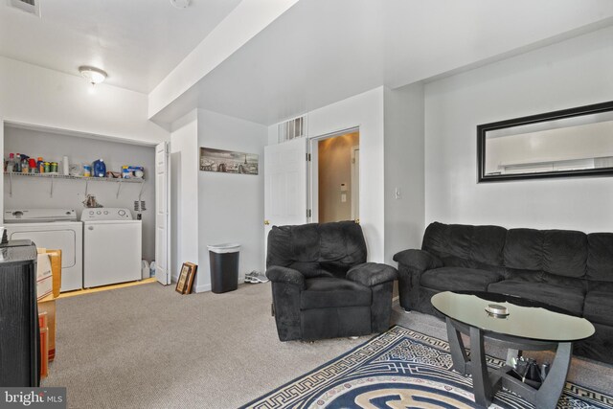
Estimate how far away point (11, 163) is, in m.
3.734
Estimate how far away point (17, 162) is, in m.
3.773
